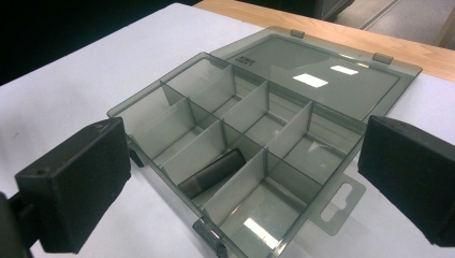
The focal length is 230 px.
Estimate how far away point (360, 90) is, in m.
0.255
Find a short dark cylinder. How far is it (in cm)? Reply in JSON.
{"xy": [211, 173], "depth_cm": 19.2}
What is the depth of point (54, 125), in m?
0.290
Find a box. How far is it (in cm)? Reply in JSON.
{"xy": [323, 81], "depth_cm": 27.4}
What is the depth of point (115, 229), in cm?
19.2
